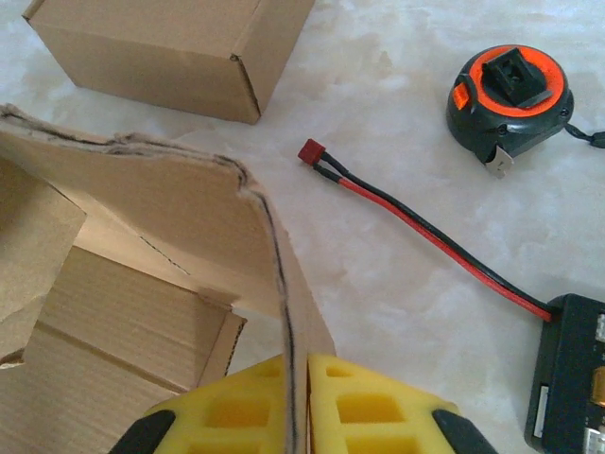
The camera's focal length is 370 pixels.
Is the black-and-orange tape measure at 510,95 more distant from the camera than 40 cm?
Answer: No
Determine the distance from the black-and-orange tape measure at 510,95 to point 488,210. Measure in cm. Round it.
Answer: I'd say 6 cm.
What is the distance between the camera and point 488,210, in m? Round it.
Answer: 0.20 m from the camera.
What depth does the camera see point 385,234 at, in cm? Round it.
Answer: The depth is 20 cm.
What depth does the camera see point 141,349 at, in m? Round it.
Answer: It's about 0.19 m away.
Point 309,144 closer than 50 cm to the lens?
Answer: Yes
